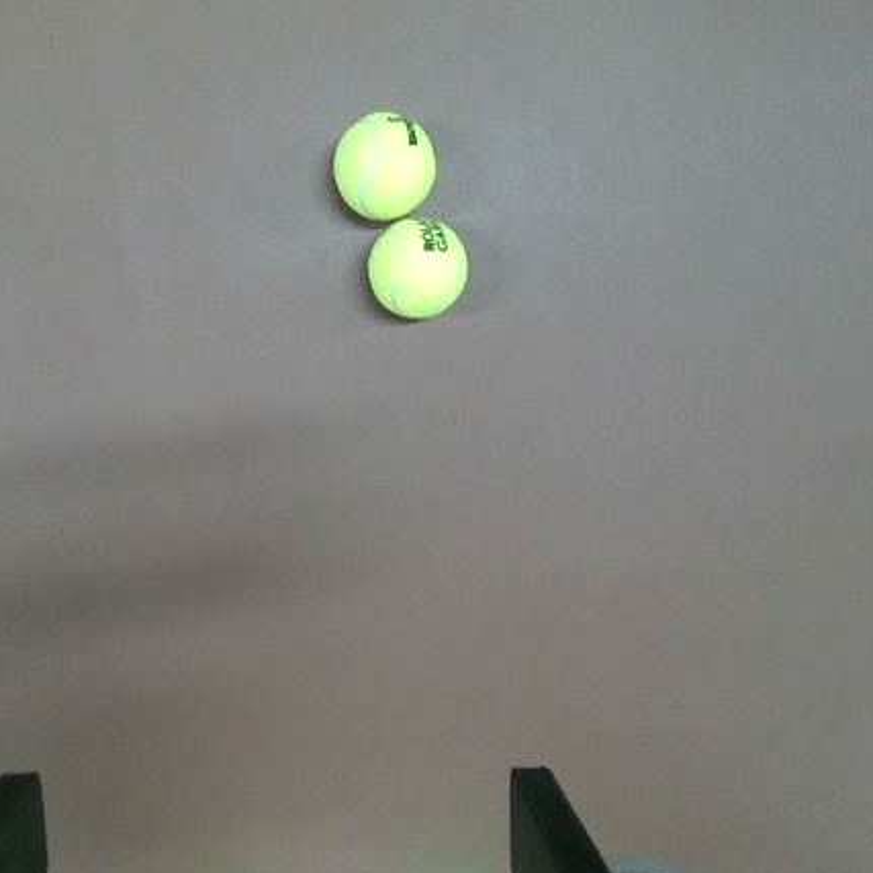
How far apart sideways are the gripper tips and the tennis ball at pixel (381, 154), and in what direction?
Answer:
4.7 centimeters to the right
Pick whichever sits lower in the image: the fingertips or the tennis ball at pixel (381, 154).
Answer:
the fingertips
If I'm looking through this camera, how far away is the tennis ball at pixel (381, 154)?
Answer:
approximately 50.1 centimeters
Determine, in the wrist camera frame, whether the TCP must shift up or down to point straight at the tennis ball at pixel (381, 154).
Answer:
up
